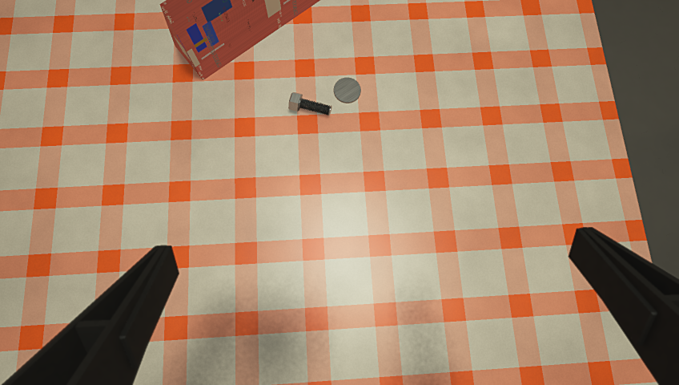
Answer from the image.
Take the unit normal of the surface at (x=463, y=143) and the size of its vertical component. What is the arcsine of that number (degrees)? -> 90
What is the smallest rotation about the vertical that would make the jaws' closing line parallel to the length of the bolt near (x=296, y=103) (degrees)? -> 17
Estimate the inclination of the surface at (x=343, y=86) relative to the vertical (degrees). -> 90
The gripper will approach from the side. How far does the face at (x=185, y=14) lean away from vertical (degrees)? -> 0
